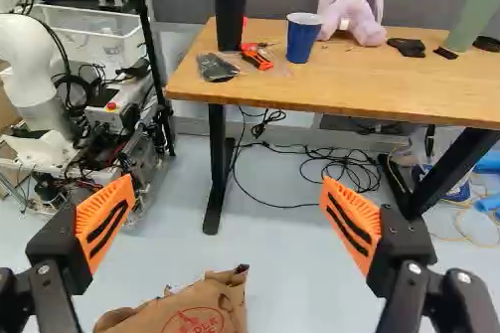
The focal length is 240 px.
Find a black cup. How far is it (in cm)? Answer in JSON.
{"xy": [229, 18], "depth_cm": 67.7}
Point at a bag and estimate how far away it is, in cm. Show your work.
Pixel: (192, 323)
Endpoints: (99, 317), (245, 313)
Size in the image = sqrt((245 - 99)^2 + (317 - 313)^2) = 146 px
Physical size ≈ 35.2 cm
Depth = focal length * physical size / size in the image = 240 * 35.2 / 146 = 57.9 cm
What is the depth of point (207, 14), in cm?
101.9
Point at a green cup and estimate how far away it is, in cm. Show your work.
Pixel: (473, 19)
Endpoints: (460, 16), (484, 28)
Size in the image = sqrt((484 - 460)^2 + (28 - 16)^2) = 27 px
Physical size ≈ 7.5 cm
Depth = focal length * physical size / size in the image = 240 * 7.5 / 27 = 66.7 cm
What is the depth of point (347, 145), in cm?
133.5
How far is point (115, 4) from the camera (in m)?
2.835
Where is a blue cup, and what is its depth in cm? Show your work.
Pixel: (302, 39)
Endpoints: (302, 63), (304, 13)
Size in the image = sqrt((304 - 302)^2 + (63 - 13)^2) = 50 px
Physical size ≈ 13.1 cm
Depth = focal length * physical size / size in the image = 240 * 13.1 / 50 = 62.9 cm
